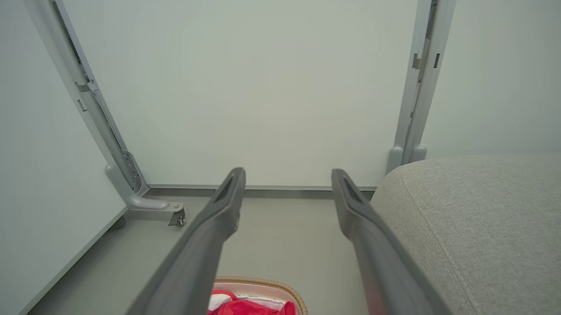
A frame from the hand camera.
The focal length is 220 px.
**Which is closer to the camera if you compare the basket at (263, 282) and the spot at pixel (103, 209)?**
The basket at (263, 282).

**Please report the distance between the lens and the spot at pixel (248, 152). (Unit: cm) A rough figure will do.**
77 centimetres.

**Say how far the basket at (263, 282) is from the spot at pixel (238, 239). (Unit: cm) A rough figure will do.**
31 centimetres.

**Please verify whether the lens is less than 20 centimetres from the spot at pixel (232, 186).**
Yes.

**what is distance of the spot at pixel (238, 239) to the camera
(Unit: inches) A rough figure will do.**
28 inches.

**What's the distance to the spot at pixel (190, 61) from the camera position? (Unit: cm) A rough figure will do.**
63 centimetres.

